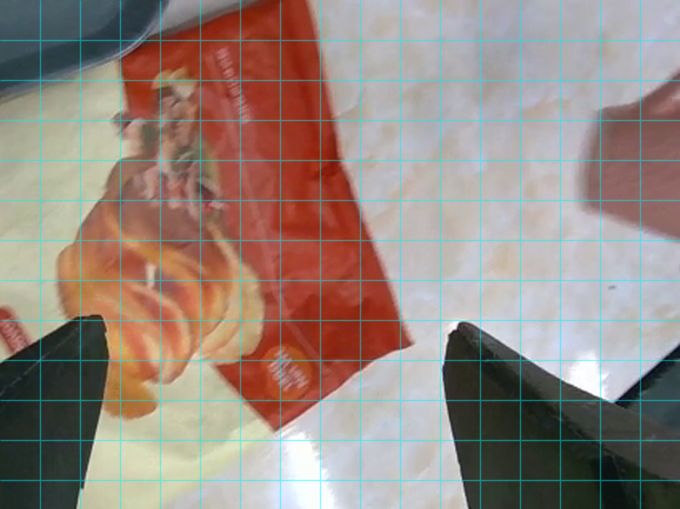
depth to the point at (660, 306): 59 cm.
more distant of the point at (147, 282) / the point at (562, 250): The point at (562, 250).
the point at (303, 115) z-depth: 32 cm.
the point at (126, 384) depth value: 28 cm.
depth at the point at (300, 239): 34 cm.
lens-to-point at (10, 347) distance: 24 cm.
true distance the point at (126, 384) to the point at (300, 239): 11 cm.
